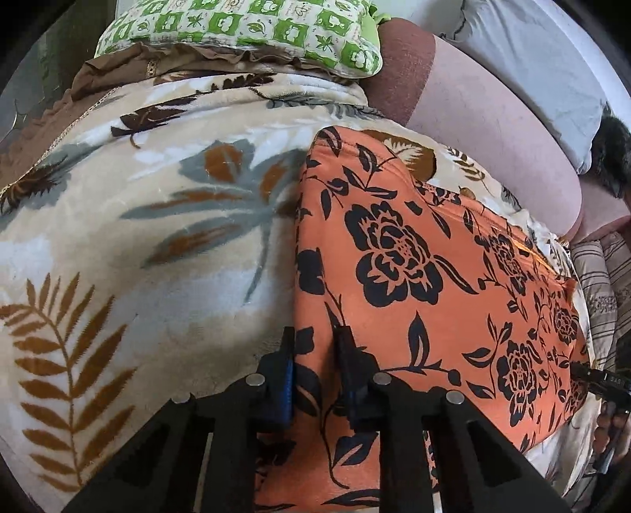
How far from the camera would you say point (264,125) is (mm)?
193 mm.

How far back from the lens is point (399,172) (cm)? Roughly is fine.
19 cm.

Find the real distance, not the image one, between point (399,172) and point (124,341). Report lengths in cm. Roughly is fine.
23 cm.

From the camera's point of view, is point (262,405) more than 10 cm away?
No.

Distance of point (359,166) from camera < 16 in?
Yes.

